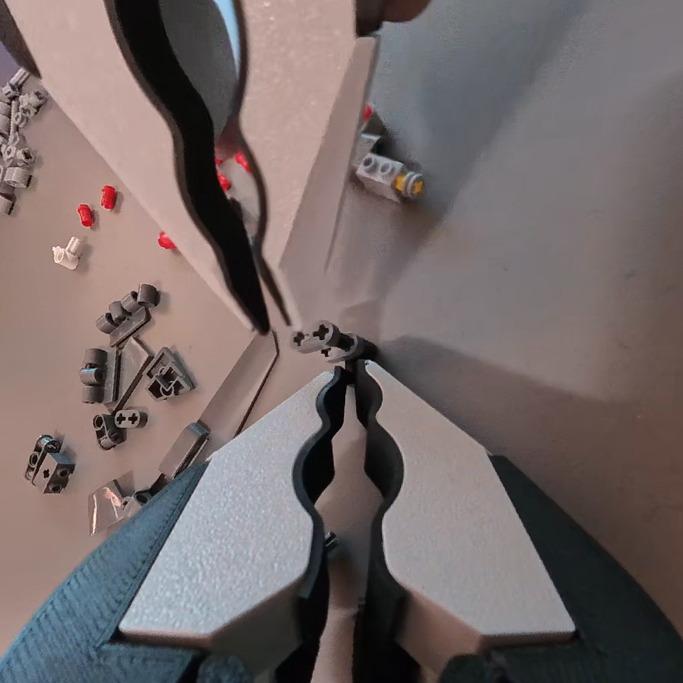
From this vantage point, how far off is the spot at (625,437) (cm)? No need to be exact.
Depth: 12cm.
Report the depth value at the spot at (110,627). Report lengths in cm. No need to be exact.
Somewhere near 6cm.
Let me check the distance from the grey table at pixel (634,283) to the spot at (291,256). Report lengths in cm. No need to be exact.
I'd say 9cm.
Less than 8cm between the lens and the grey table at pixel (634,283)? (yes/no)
no
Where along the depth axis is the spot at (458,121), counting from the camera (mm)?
The spot at (458,121) sits about 168mm away.
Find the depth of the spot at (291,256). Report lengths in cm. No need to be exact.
About 11cm.
